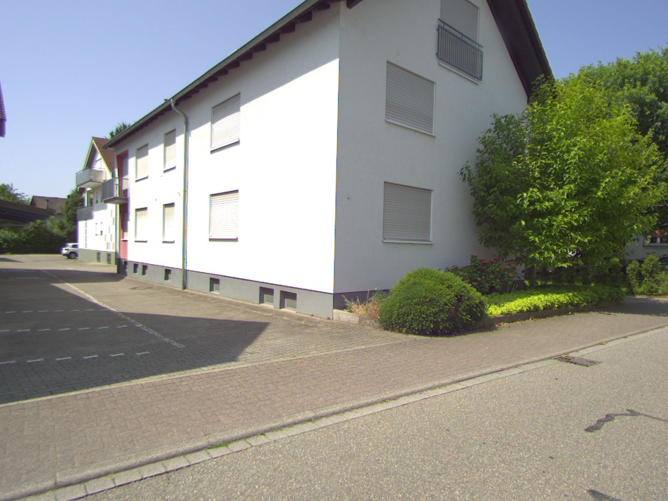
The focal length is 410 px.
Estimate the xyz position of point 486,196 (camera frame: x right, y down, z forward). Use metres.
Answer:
(4.04, -1.38, 11.01)

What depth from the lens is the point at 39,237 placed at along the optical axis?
53760mm

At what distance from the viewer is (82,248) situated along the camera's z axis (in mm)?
40800

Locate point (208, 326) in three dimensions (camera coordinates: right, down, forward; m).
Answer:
(-2.44, 1.42, 8.00)

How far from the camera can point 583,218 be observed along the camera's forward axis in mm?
10213

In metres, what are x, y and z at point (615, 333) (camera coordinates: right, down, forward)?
(5.28, 1.50, 7.83)

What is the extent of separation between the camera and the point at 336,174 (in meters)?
8.84

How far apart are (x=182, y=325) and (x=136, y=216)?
44.8 ft

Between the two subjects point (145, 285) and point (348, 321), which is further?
point (145, 285)

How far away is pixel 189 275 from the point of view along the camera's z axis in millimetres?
14504

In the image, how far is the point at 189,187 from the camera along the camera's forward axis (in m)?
14.5

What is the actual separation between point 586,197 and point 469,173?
9.61 ft

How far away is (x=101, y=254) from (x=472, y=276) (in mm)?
34240

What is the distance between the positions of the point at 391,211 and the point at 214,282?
655 centimetres

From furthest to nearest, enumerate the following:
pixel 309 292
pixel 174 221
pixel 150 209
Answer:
pixel 150 209, pixel 174 221, pixel 309 292

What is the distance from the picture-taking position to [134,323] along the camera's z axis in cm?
831

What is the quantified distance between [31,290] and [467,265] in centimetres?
1394

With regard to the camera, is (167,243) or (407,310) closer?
(407,310)

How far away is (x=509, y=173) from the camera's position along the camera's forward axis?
1027 cm

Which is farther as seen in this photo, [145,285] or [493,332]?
[145,285]

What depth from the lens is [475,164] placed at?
1185cm

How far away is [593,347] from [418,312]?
2819mm

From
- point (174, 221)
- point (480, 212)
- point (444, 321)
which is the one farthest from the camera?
point (174, 221)
